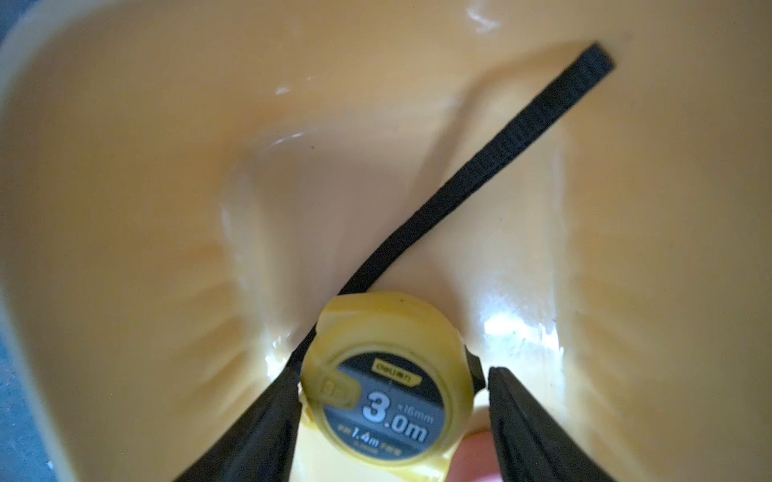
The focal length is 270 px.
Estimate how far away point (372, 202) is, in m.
0.108
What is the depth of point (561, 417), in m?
0.116
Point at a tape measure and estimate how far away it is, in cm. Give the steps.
Position in the image: (389, 388)
Edge pixels: (308, 348), (471, 411)
Span in the image = sqrt((471 - 308)^2 + (411 - 348)^2) = 175 px
Actual span: about 5.7 cm
Distance = focal length * actual span / span in the image = 270 * 5.7 / 175 = 8.8 cm
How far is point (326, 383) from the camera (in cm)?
9.0
